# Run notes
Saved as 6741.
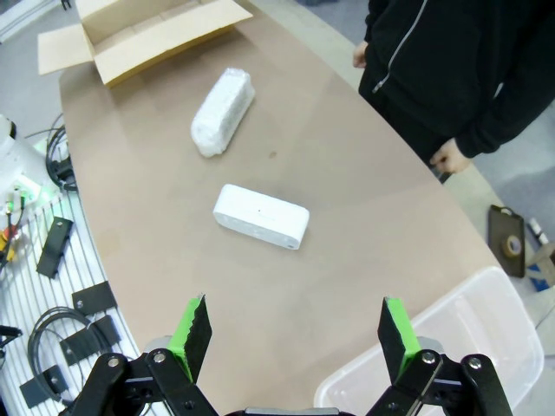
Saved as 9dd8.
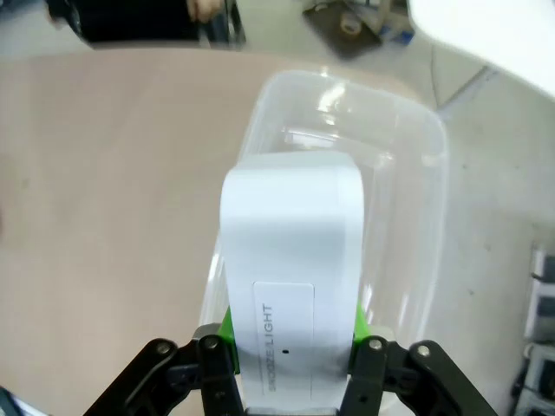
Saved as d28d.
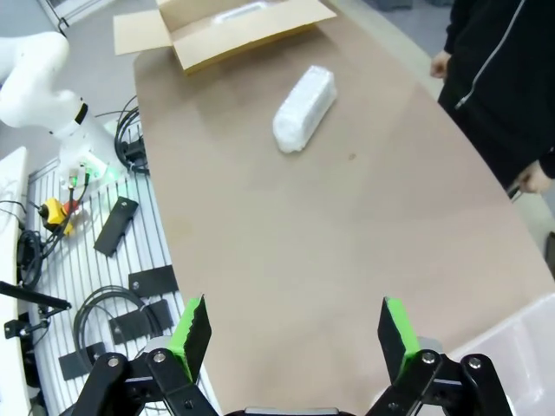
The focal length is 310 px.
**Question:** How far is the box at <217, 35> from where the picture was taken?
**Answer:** 57.9 centimeters.

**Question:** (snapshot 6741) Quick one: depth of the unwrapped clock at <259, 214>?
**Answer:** 43.5 centimeters.

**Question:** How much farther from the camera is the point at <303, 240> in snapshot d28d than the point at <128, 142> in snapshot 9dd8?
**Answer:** 9.8 centimeters.

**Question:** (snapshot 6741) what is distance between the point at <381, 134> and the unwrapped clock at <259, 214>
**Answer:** 31.3 centimeters.

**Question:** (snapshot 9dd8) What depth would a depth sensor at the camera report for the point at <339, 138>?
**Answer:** 40.3 centimeters.

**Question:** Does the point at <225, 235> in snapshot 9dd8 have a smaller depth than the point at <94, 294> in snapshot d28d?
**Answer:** Yes.

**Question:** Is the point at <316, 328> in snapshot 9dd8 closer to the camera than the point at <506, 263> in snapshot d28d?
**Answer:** Yes.

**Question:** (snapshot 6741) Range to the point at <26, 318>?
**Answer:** 55.2 centimeters.

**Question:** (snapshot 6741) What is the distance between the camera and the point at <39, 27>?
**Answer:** 232.1 centimeters.

